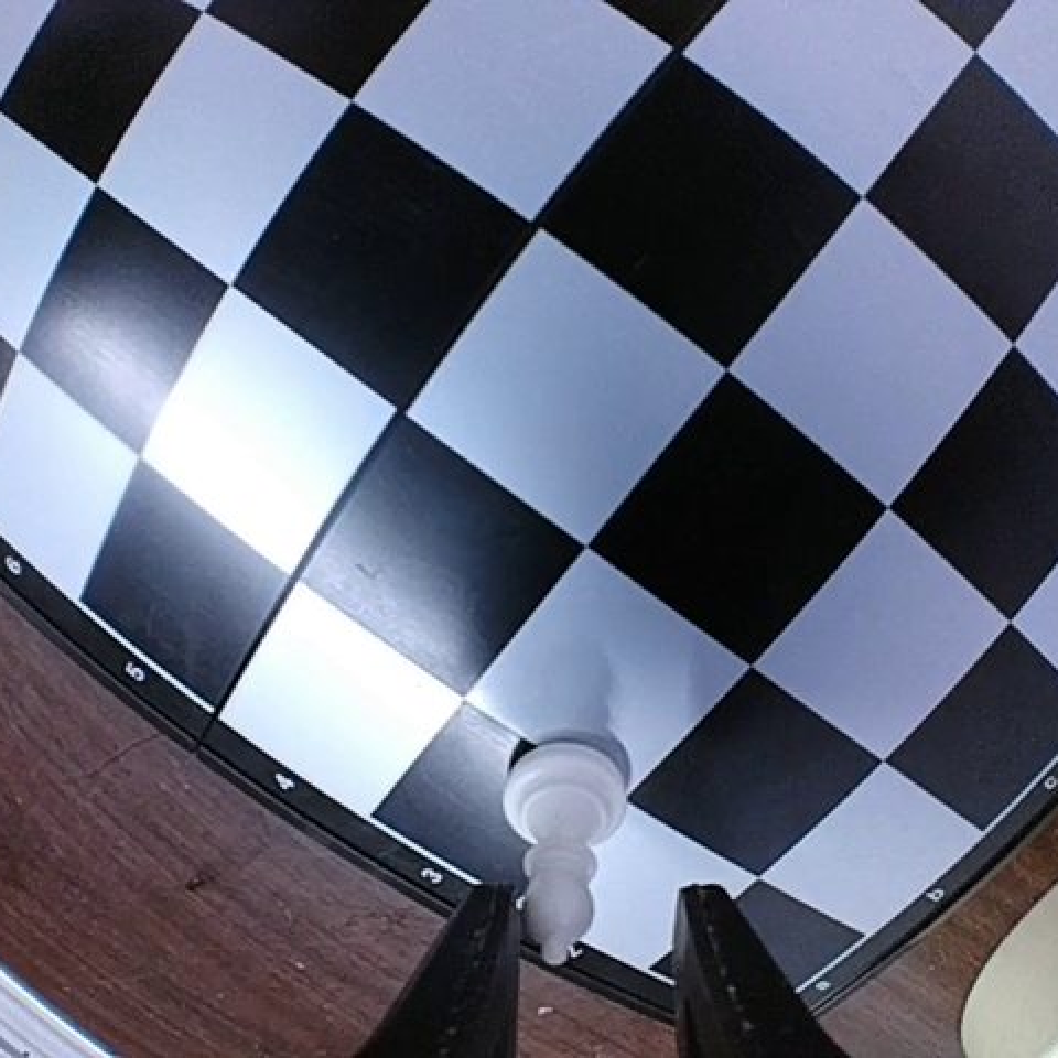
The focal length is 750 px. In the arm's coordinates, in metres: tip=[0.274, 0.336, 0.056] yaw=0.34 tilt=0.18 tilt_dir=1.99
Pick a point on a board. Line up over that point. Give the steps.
Board: at (706, 508)
Where the gripper would land: (596, 923)
Offset right in the image ≈ 0.016 m
Offset up in the image ≈ 0.052 m
Image right, in the arm's axes = (cos(yaw), sin(yaw)) = (cos(0.34), sin(0.34)) = (0.943, 0.333)
Image up, in the arm's axes = (-sin(yaw), cos(yaw)) = (-0.333, 0.943)
Move = offset right × image right + offset up × image up = 0.016 × (0.943, 0.333) + 0.052 × (-0.333, 0.943) = (-0.002, 0.054) m
Target = tip + move = (0.274, 0.336) + (-0.002, 0.054) = (0.272, 0.390) m
Distance to move = √((-0.002)² + 0.054²) = 0.054 m
Lined up already (within 0.02 m)? 0.054 ≥ 0.02, so no
